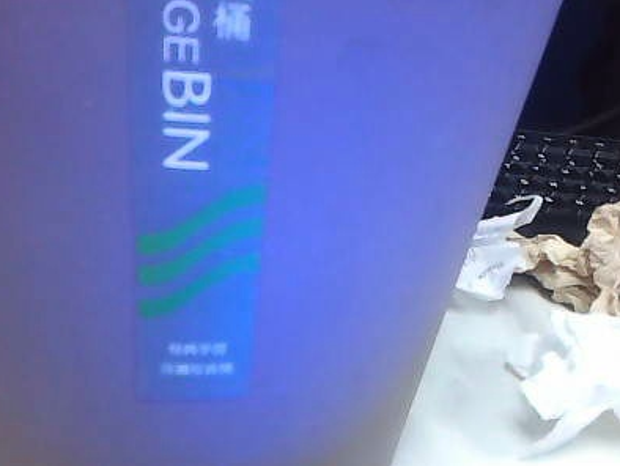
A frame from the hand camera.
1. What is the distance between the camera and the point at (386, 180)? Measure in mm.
approximately 140 mm
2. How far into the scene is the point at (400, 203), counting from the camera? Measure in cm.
approximately 14.6 cm
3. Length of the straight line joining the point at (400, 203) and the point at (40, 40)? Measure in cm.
approximately 7.5 cm
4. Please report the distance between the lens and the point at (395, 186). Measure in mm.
approximately 142 mm
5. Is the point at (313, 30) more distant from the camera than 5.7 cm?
yep
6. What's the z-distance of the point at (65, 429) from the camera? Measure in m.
approximately 0.169 m
